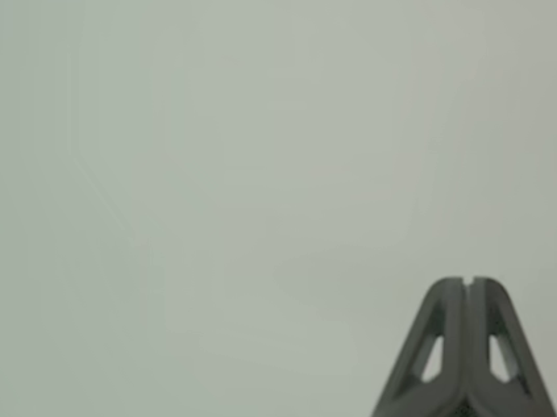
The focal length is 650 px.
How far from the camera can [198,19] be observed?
635mm

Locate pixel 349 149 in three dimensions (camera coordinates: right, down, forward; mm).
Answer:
(69, -59, 657)

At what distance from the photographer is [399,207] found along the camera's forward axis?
67.2 cm

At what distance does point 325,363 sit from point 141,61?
15.10 inches

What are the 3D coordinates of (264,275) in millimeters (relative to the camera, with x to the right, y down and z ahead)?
(-16, 75, 744)

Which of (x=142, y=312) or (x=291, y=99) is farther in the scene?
(x=142, y=312)

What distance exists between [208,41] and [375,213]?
226 millimetres

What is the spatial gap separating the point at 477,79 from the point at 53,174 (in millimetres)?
436

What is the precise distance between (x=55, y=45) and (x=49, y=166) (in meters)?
0.125

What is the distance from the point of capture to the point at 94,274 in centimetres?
78.8

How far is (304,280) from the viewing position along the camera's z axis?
73.6 centimetres

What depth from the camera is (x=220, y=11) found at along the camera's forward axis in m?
0.627

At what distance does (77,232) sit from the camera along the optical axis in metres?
0.766

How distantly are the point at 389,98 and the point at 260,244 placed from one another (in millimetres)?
217

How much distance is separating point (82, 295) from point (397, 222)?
36.4 cm

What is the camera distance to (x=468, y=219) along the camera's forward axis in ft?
2.164

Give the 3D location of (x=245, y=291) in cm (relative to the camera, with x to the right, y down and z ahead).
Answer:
(-3.6, 9.4, 75.9)

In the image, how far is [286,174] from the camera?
68.4cm

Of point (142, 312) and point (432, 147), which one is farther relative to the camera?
point (142, 312)

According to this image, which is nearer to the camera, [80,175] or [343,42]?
[343,42]

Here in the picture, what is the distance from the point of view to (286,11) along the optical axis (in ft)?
2.010
